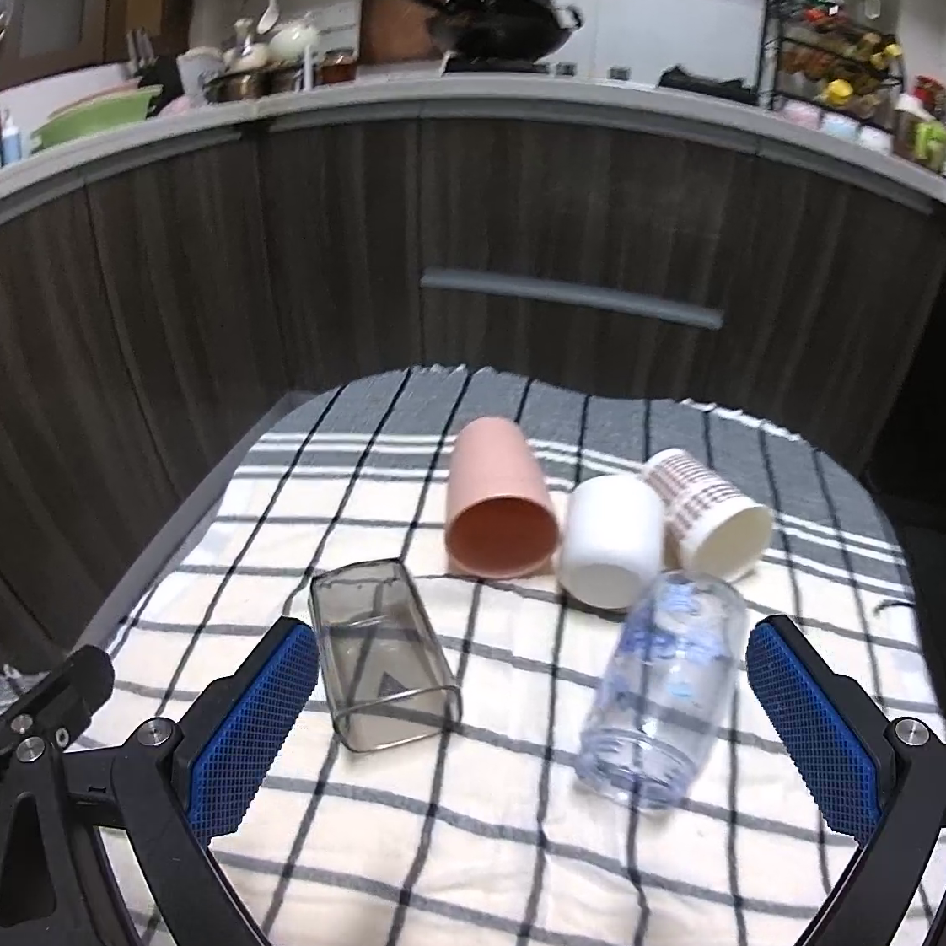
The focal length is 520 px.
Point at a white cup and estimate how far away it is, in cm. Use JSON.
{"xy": [615, 515], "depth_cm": 31.9}
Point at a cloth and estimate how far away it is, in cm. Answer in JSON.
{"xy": [451, 861], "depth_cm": 20.4}
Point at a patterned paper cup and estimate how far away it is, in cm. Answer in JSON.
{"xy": [718, 526], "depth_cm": 31.5}
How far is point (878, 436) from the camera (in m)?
0.94
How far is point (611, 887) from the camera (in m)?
0.20
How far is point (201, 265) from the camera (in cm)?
81.2
